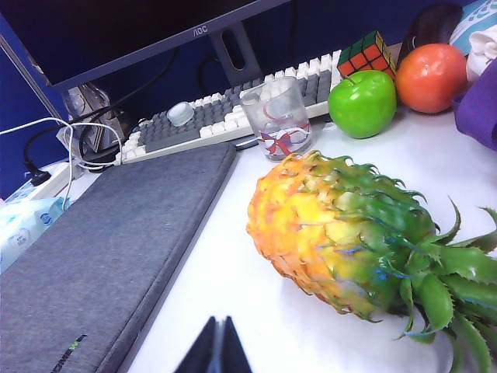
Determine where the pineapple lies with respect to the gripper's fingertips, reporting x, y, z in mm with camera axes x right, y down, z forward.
(56, -9, 109)

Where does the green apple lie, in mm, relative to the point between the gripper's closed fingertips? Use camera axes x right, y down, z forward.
(135, -130, 309)

